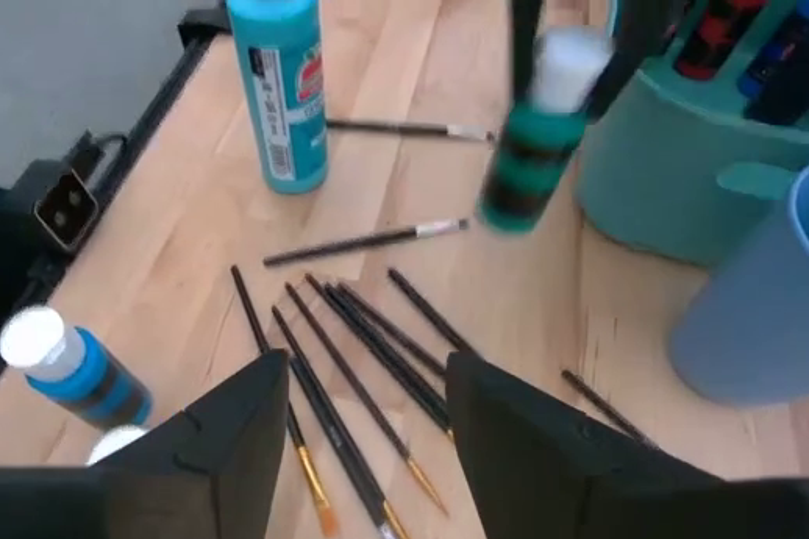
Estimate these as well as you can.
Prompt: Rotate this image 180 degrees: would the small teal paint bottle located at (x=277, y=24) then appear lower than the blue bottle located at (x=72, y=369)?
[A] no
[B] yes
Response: [B]

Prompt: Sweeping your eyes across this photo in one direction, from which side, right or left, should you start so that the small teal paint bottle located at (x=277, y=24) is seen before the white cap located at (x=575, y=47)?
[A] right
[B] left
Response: [B]

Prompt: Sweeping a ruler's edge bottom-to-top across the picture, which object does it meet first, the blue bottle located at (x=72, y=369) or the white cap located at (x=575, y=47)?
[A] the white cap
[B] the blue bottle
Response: [B]

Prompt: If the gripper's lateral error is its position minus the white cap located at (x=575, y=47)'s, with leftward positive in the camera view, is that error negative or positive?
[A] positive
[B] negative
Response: [A]

